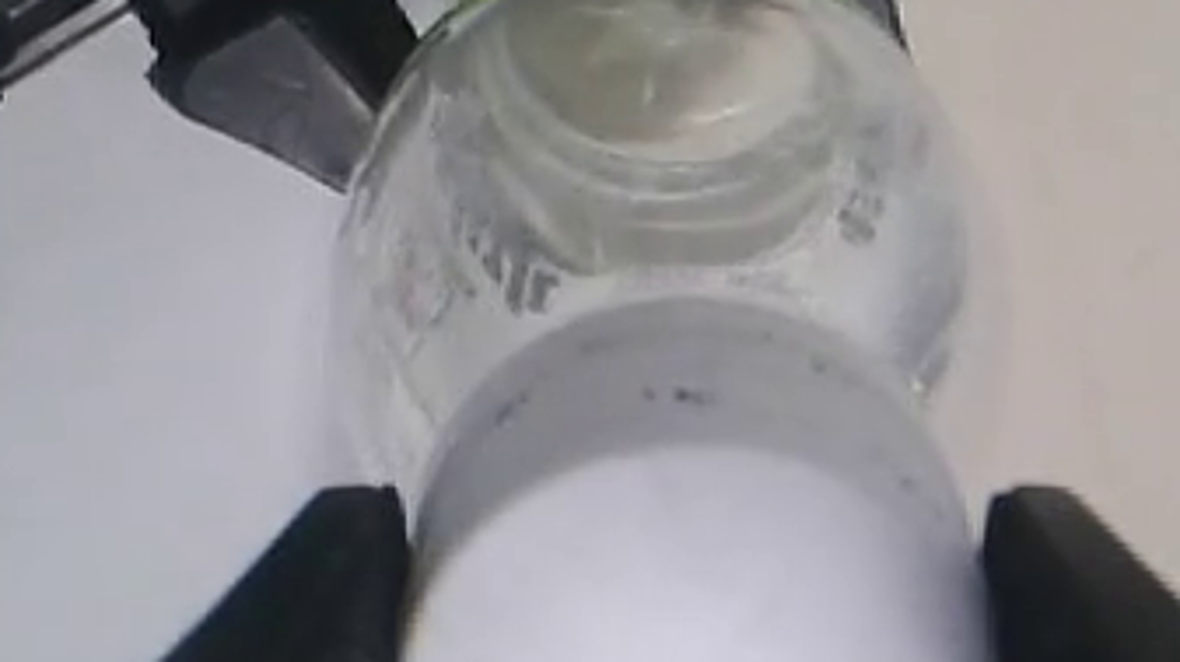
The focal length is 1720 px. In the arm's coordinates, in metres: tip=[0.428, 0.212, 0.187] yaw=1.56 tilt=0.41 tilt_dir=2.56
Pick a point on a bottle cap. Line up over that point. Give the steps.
Bottle cap: pixel (691, 646)
Spot straight below the gripper: (404, 294)
Offset right in the picture ≈ -0.006 m, ignoring height (the point only appears right of the landing spot because of the viewpoint)
Offset up in the picture ≈ 0.004 m
Picture right, in the arm's axes = (cos(yaw), sin(yaw)) = (cos(1.56), sin(1.56)) = (0.011, 1.000)
Picture up, in the arm's axes = (-sin(yaw), cos(yaw)) = (-1.000, 0.011)
Move = offset right * picture right + offset up * picture up = -0.006 * (0.011, 1.000) + 0.004 * (-1.000, 0.011) = (-0.004, -0.006) m
New position = tip + move = (0.428, 0.212) + (-0.004, -0.006) = (0.424, 0.206) m
Length of the move = sqrt((-0.004)^2 + (-0.006)^2) = 0.007 m
Lined up to begin with (within 0.02 m)? 0.007 < 0.02, so yes
